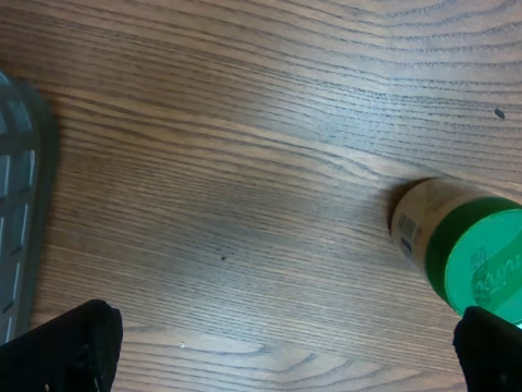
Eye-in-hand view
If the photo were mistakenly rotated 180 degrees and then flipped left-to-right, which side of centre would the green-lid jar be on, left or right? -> right
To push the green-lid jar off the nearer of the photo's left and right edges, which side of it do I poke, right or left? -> left
